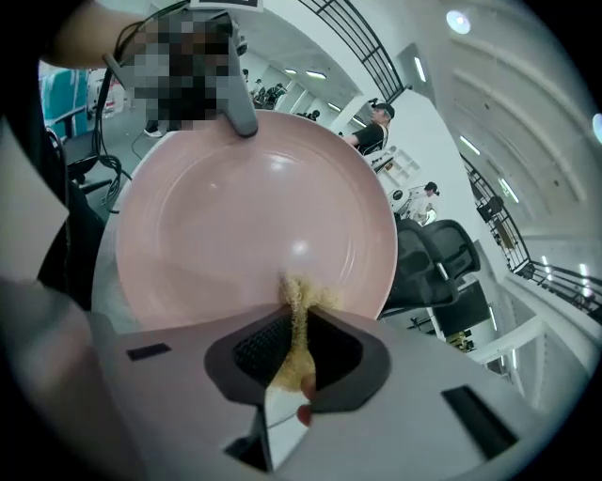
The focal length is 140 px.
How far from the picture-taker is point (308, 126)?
135mm

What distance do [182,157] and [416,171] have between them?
12.292 feet

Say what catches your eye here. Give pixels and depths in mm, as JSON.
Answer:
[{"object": "sponge", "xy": [301, 299], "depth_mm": 107}]

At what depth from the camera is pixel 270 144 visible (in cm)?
14.2

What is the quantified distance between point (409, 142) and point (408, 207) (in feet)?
6.150

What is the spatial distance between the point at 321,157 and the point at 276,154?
0.052 metres

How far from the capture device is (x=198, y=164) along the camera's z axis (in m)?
0.118

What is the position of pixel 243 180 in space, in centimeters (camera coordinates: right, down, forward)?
(-6.1, -5.8, 13.8)

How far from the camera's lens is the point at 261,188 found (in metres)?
0.142

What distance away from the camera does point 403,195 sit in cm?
188.9

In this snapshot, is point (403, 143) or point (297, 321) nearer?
point (297, 321)

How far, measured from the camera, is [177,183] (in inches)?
4.28

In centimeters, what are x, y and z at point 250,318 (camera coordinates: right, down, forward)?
(-3.2, 5.2, 7.9)

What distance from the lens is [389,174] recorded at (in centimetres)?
285.3

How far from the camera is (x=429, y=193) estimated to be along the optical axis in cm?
175.8

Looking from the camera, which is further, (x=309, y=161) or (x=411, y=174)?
(x=411, y=174)

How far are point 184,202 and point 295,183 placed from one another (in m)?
0.115

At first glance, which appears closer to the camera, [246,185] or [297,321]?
[297,321]
